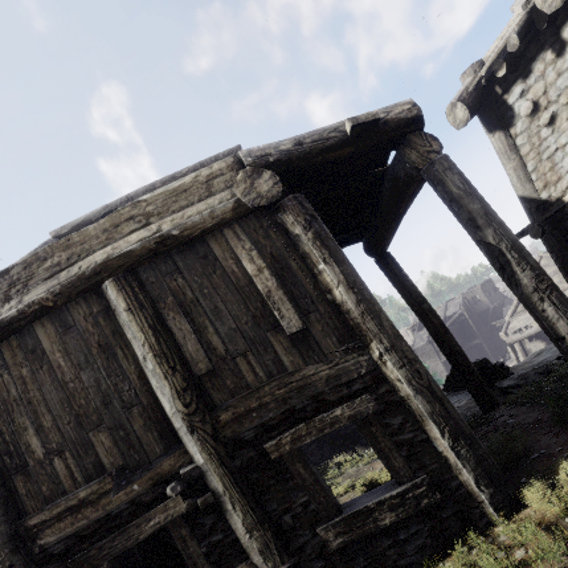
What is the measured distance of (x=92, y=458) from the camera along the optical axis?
201 inches

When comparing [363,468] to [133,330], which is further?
[363,468]

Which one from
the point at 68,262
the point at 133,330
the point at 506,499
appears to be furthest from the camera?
the point at 68,262

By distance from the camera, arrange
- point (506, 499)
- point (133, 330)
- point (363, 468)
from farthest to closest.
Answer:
point (363, 468) → point (133, 330) → point (506, 499)

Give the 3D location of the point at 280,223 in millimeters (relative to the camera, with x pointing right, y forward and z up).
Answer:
(-21, 5542, 748)

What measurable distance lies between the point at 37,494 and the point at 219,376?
2.45 meters

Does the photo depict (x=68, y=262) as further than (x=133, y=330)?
Yes

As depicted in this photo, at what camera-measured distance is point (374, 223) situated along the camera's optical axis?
27.2 feet

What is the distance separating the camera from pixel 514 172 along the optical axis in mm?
8389

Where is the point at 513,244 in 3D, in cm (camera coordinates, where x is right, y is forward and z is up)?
(287, 508, 49)

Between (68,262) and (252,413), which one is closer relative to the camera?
(252,413)

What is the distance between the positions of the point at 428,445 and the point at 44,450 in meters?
4.53

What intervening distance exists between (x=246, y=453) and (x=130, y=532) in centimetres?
153

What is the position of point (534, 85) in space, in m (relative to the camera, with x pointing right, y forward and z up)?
(4.57, 7.66, 3.58)

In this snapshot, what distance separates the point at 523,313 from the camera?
28.6m

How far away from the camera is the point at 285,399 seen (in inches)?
195

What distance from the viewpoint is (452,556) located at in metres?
4.24

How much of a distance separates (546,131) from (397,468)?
6.80m

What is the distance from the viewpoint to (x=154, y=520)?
15.5 feet

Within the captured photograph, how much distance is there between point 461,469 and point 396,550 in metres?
1.18

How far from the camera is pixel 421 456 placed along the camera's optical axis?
4.65m

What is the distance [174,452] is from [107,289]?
2146mm

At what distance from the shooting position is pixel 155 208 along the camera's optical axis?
230 inches
